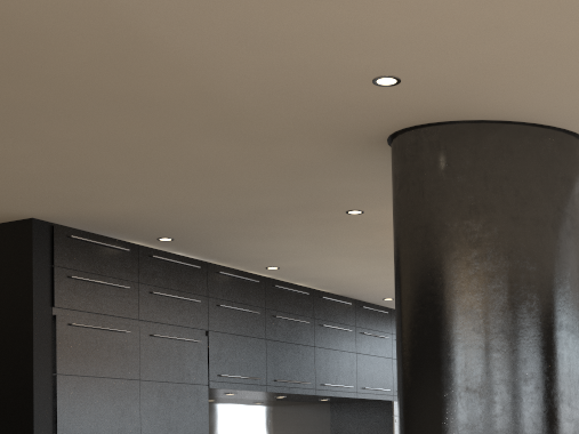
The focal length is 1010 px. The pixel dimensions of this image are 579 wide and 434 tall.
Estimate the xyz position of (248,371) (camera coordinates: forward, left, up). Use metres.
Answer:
(7.37, 0.31, -1.12)

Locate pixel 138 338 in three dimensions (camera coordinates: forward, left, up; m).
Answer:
(6.41, 0.94, -0.76)

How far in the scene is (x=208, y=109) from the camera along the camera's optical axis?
13.4 feet

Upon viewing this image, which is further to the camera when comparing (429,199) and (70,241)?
(70,241)

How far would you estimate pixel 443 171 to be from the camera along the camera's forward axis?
419 centimetres

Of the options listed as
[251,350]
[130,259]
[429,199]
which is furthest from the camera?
[251,350]

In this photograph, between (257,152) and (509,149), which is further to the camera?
(257,152)

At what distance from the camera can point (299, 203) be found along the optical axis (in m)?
5.57

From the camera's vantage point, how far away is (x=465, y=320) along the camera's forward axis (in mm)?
4035

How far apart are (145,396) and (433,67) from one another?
11.4 feet

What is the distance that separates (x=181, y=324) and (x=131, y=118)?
2807 millimetres

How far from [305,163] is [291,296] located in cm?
331

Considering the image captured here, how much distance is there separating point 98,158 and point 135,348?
1.95m

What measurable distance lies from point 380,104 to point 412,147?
0.33 m

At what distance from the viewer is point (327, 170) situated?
16.2 ft

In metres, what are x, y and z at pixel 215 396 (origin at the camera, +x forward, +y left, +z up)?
(8.07, 0.60, -1.43)

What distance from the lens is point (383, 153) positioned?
184 inches

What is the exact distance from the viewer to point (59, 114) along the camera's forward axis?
164 inches

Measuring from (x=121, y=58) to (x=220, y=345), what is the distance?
150 inches

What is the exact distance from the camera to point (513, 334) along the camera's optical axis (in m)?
4.02

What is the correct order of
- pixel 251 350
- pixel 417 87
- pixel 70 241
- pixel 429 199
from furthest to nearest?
pixel 251 350, pixel 70 241, pixel 429 199, pixel 417 87

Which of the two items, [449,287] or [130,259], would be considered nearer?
[449,287]

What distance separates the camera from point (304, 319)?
8.14 meters
